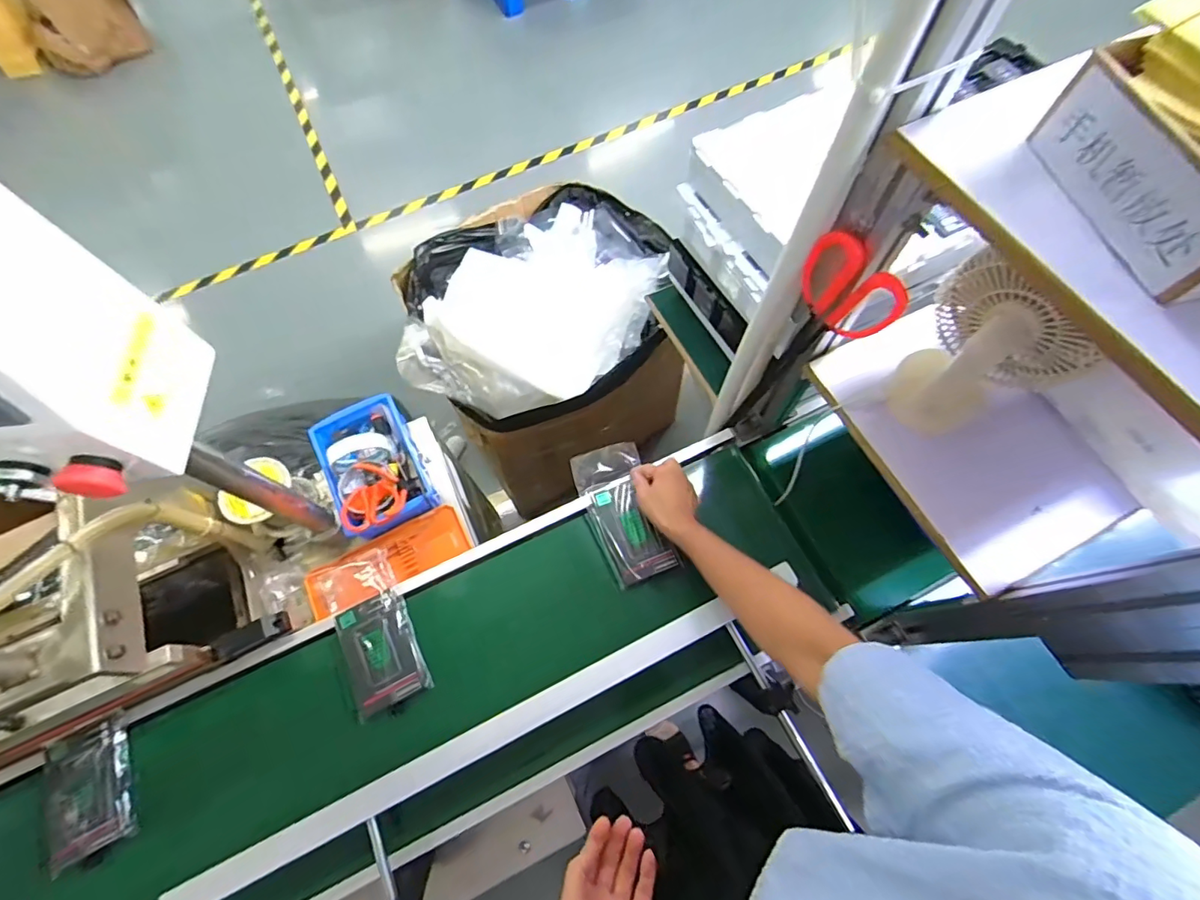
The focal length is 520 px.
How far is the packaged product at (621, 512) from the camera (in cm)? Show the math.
Endpoints: (600, 448), (650, 578)
Physical size ≈ 18.8 cm
Size in pixels = sqrt((650 - 600)^2 + (578 - 448)^2) = 139 px
Depth = focal length * physical size / size in pixels = 520 * 18.8 / 139 = 70.3 cm
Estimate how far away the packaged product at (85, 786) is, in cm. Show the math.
Endpoints: (120, 714), (53, 878)
Physical size ≈ 20.6 cm
Size in pixels = sqrt((120 - 53)^2 + (878 - 714)^2) = 177 px
Depth = focal length * physical size / size in pixels = 520 * 20.6 / 177 = 60.5 cm
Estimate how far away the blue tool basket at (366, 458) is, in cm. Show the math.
Endpoints: (345, 407), (397, 526)
Physical size ≈ 20.8 cm
Size in pixels = sqrt((397 - 345)^2 + (526 - 407)^2) = 130 px
Depth = focal length * physical size / size in pixels = 520 * 20.8 / 130 = 83.2 cm
